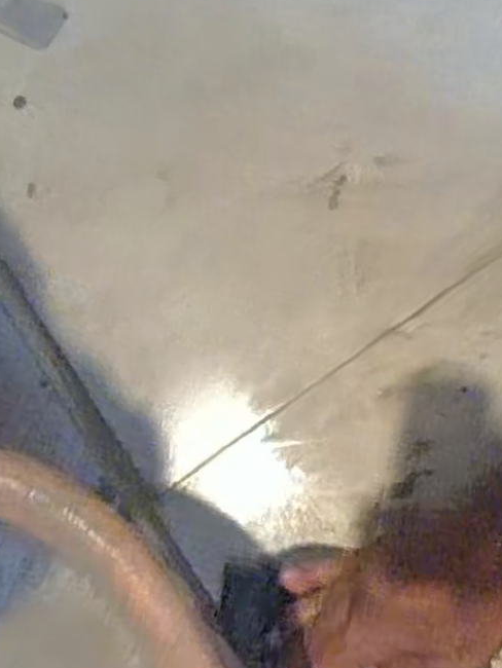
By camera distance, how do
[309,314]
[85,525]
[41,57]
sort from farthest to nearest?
[41,57] > [309,314] > [85,525]

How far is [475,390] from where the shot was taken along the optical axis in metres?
0.464

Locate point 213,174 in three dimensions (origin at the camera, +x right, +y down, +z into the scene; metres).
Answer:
(-0.025, -0.110, 0.514)

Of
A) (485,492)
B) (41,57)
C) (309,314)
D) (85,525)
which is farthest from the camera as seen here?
(41,57)

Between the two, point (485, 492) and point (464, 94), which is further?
point (464, 94)

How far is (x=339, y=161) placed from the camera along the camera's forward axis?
1.660 feet

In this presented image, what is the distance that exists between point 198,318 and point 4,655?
0.226 meters

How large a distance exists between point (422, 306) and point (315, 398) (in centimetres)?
9.2

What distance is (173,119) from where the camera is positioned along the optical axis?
1.711 ft

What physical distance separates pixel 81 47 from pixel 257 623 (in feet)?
1.336

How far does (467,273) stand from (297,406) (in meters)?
0.142

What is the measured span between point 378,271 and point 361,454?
0.121m

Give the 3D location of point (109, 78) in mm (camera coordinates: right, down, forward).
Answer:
(-99, -182, 535)

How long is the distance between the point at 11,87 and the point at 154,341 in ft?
0.716

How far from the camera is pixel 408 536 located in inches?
17.72

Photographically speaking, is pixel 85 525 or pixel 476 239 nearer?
pixel 85 525

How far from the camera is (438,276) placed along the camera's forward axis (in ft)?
1.589

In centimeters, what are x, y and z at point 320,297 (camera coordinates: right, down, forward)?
(4.7, -2.5, 49.5)

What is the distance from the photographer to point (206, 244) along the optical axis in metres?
0.507

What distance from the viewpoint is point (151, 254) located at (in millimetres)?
510

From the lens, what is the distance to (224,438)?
0.479m

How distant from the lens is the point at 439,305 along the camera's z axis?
0.480 metres
